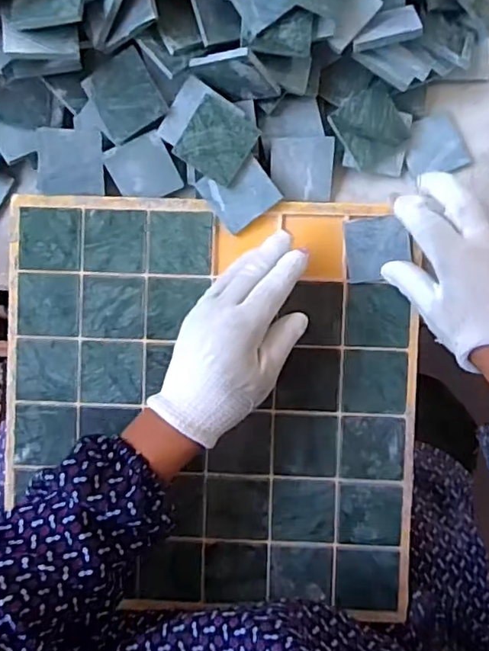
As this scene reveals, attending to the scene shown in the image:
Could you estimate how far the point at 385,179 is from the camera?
1.533ft

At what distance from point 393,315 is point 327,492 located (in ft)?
0.490

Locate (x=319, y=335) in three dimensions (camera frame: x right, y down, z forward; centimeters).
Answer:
(6.0, 0.8, 44.7)

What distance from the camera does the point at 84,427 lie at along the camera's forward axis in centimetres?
45.4

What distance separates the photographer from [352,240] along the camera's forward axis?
445mm

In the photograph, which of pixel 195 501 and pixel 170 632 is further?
pixel 195 501

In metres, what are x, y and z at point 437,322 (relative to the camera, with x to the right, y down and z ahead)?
(0.129, -0.002, 0.376)

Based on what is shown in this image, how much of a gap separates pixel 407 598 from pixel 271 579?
0.109 m

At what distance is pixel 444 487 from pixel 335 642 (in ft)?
0.684

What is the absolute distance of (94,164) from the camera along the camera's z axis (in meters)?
0.452

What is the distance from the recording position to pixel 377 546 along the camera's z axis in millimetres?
438

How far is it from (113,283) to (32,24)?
187 mm

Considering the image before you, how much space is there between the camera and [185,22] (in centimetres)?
41.1

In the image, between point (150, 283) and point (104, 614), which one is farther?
point (150, 283)

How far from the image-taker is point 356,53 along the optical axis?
17.02 inches

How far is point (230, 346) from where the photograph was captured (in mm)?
368

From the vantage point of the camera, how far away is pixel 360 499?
43.8 cm

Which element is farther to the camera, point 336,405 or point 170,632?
point 336,405

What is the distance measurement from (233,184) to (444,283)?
0.573 ft

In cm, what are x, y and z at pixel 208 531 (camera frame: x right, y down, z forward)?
(-2.9, 16.6, 44.3)

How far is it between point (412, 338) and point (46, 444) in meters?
0.307
